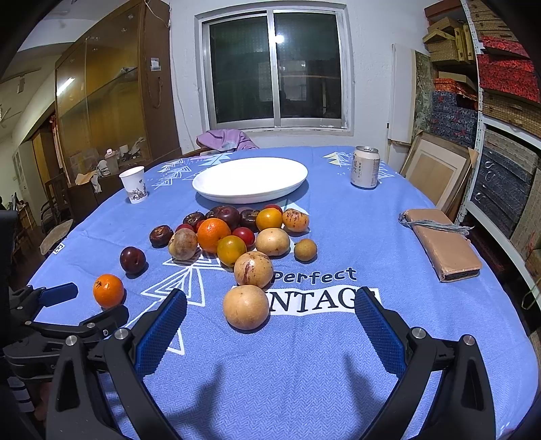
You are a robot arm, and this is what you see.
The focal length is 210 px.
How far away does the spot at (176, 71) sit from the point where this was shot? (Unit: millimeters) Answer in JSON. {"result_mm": 1152}
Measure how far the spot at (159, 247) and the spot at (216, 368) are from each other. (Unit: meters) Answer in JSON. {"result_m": 0.22}
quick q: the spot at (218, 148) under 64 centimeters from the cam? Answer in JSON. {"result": false}
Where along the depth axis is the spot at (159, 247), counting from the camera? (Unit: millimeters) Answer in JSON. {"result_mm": 301}
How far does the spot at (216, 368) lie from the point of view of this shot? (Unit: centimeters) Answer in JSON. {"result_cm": 15}
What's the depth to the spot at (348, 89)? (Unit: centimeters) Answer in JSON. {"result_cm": 125}
